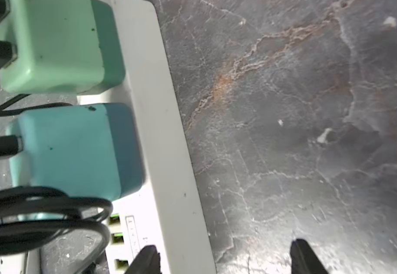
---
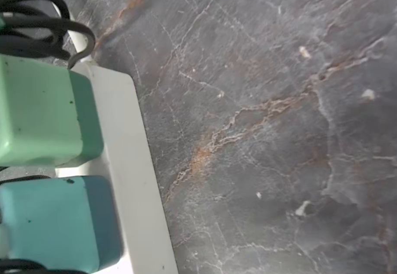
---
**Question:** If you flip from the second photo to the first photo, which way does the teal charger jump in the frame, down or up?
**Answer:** up

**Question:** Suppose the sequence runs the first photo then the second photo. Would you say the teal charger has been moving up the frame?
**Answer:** no

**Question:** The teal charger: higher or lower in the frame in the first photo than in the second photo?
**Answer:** higher

